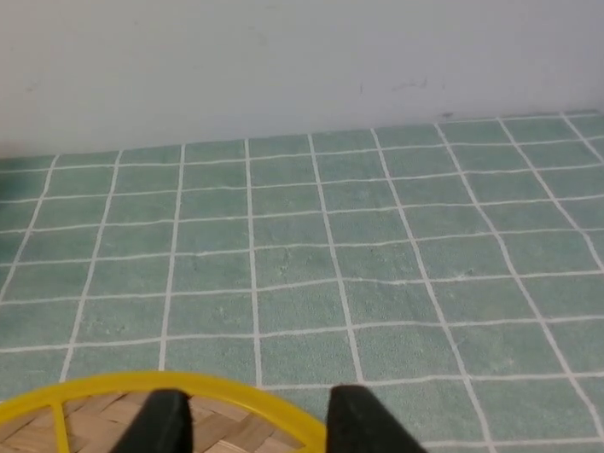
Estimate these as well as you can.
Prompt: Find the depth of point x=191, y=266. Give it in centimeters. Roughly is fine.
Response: 40 cm

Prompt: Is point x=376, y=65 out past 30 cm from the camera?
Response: yes

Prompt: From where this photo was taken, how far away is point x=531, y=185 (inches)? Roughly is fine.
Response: 18 in

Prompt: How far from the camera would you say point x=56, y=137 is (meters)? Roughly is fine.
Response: 0.52 m

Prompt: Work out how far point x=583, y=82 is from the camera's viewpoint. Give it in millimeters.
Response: 533 mm

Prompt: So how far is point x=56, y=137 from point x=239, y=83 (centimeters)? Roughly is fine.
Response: 13 cm

